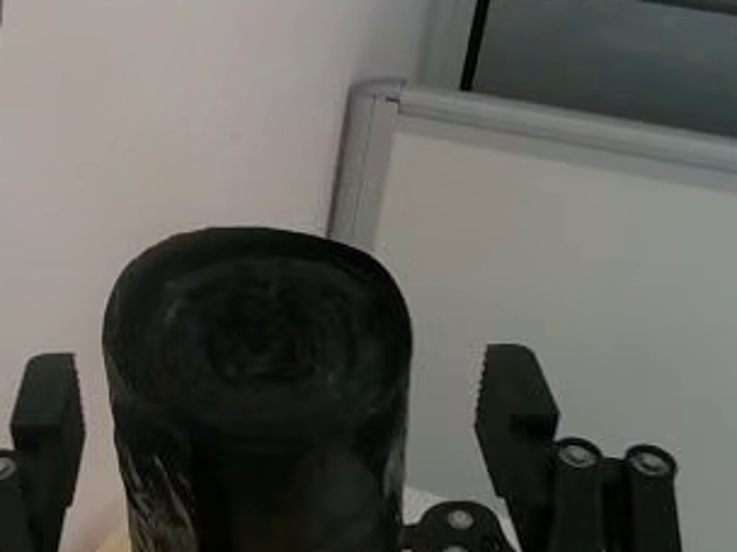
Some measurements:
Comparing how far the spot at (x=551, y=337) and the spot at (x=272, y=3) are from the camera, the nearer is the spot at (x=272, y=3).
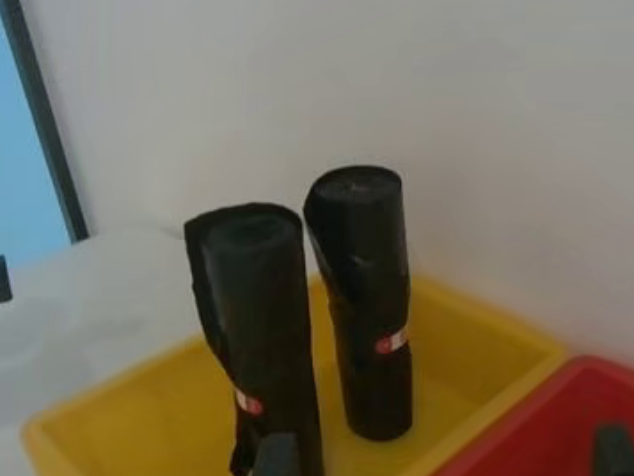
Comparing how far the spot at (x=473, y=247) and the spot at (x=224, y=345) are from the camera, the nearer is the spot at (x=224, y=345).
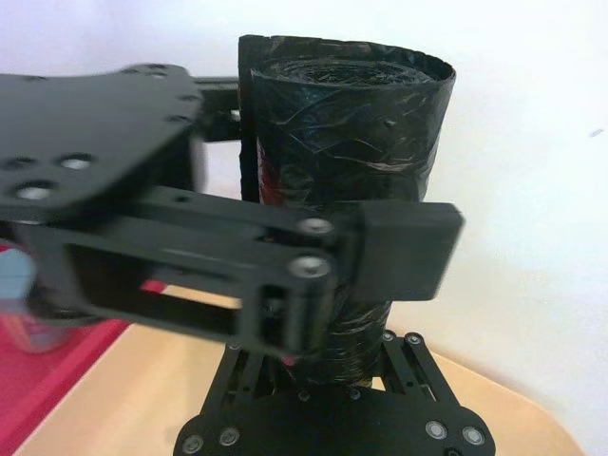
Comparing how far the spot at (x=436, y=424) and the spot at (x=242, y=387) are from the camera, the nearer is the spot at (x=436, y=424).
